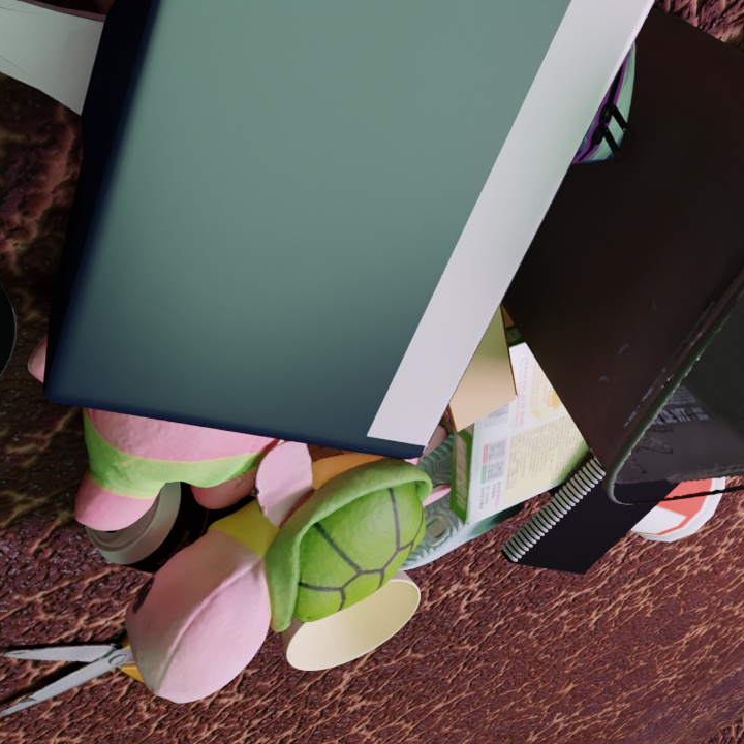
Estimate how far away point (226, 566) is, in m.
0.536
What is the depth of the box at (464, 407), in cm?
66.0
